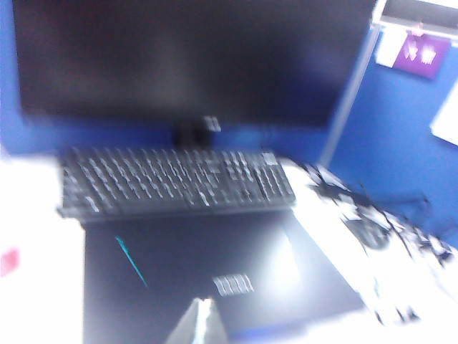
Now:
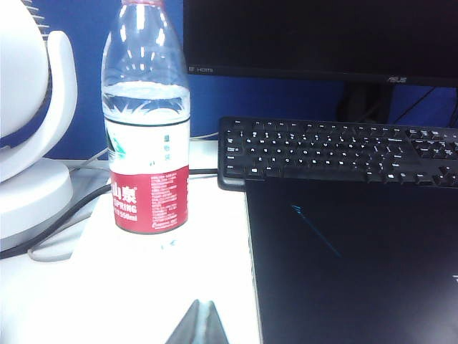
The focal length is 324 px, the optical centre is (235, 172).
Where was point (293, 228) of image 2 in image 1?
[119, 269]
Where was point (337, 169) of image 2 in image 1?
[166, 200]
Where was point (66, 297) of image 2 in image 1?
out of view
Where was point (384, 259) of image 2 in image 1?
[179, 284]
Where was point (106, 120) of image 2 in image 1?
out of view
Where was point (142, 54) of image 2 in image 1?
out of view
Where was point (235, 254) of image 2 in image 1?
[71, 296]
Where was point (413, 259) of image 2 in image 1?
[198, 280]
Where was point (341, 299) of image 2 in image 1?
[142, 324]
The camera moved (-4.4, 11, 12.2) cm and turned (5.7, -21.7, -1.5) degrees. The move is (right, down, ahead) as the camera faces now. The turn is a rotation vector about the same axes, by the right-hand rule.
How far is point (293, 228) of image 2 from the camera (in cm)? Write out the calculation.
Match in image 1: (119, 269)
Lens distortion: small
Without the rotation = (119, 269) rotated by (-5.7, 21.7, 1.5) degrees = (242, 297)
Parallax in y = 297 - 228 = 69 px
Pixels from centre = 297 - 172 = 125 px
Depth = (focal length * move down - pixels from centre * move ahead) / parallax = (324 * 11 - 125 * 12.2) / 69 = (3564 - 1525) / 69 = 2039 / 69 = 29.6 cm
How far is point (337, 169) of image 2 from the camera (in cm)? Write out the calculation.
Match in image 1: (166, 200)
Lens distortion: small
Without the rotation = (166, 200) rotated by (-5.7, 21.7, 1.5) degrees = (289, 233)
Parallax in y = 233 - 169 = 64 px
Pixels from centre = 233 - 172 = 61 px
Depth = (focal length * move down - pixels from centre * move ahead) / parallax = (324 * 11 - 61 * 12.2) / 64 = (3564 - 744.2) / 64 = 2819.8 / 64 = 44.1 cm
